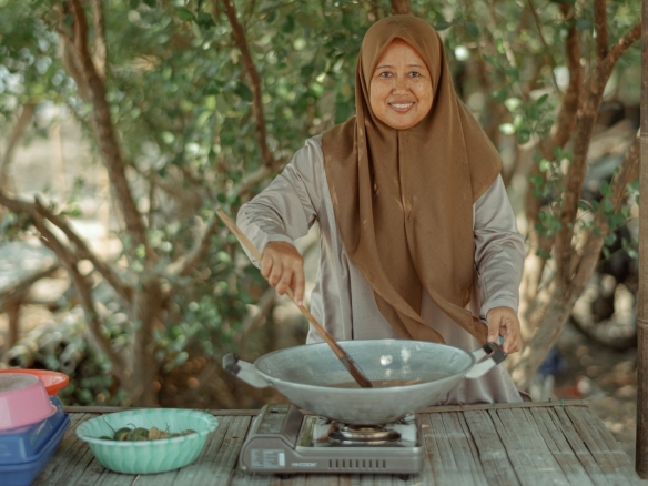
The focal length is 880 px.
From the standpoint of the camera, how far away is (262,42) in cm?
392

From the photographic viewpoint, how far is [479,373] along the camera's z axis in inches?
61.7

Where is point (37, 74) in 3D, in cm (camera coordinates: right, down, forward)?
(-130, -76, 400)

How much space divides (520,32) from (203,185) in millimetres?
1533

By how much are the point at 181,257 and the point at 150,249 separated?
8.0 inches

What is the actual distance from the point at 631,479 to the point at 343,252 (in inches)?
35.9

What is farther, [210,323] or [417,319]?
[210,323]

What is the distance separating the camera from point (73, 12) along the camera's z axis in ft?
10.1

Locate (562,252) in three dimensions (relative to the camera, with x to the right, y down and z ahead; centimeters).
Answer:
(82, 3, 302)

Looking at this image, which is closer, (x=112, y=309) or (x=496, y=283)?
(x=496, y=283)

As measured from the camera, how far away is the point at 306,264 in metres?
6.74

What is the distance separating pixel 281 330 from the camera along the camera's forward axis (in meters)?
5.62

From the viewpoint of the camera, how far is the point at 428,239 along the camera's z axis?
2079mm

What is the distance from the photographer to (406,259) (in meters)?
2.13

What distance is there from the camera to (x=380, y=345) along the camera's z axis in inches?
68.5

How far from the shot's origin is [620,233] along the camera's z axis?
187 inches

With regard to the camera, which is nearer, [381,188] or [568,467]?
[568,467]

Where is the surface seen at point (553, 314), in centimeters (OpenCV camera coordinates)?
(79, 25, 305)

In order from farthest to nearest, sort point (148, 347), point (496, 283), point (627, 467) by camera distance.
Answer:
point (148, 347) > point (496, 283) > point (627, 467)

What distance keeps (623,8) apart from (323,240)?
8.86 feet

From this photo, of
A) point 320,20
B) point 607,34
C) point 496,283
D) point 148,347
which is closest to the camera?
point 496,283

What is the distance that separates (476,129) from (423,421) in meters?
0.77

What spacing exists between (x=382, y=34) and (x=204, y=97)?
4.27 ft
